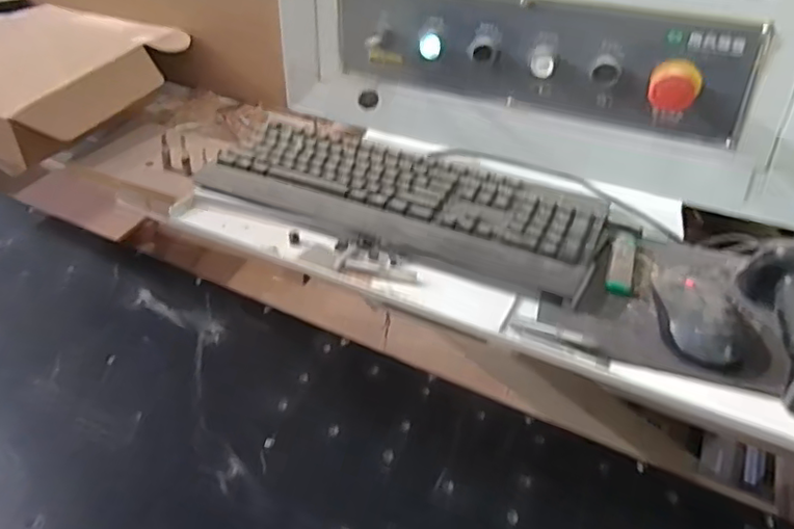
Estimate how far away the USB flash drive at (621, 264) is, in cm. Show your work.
Edge pixels: (624, 231), (618, 296)
Physical span ≈ 6.4 cm
Span in pixels = √((624 − 618)² + (296 − 231)²) = 65 px
Focal length ≈ 630 px
Depth = focal length × physical span ÷ span in pixels = 630 × 6.4 ÷ 65 = 62.0 cm
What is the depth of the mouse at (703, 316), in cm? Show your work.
Edge pixels: (697, 275), (697, 368)
Physical span ≈ 8.2 cm
Span in pixels = 368 − 275 = 93 px
Depth = focal length × physical span ÷ span in pixels = 630 × 8.2 ÷ 93 = 55.5 cm
